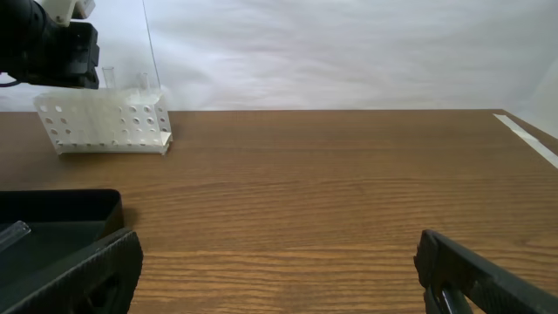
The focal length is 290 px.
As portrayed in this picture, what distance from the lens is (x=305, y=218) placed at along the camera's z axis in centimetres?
35.3

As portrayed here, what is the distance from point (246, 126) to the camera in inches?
22.30

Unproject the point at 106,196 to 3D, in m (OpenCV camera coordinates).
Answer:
(-0.196, 0.041, 0.322)

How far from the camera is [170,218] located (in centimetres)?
34.7

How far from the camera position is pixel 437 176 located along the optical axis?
0.433 m

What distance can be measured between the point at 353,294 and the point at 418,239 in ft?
0.373

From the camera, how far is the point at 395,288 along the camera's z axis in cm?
27.4

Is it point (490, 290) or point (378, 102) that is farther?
point (378, 102)

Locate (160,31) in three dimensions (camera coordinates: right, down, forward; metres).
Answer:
(-0.222, -0.242, 0.532)

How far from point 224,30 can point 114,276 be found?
1.764 ft

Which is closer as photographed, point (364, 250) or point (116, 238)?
point (116, 238)

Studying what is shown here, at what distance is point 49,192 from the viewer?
31.7 cm

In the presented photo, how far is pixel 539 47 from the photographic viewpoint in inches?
23.19

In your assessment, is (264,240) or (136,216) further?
(136,216)

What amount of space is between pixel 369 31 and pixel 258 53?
8.69 inches

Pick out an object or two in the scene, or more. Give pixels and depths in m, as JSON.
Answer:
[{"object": "rack", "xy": [104, 122], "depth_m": 0.451}, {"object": "tray", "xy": [60, 217], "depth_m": 0.332}, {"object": "white wall", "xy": [350, 52], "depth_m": 0.573}]

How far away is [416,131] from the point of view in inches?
22.19

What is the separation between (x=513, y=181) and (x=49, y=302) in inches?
21.50
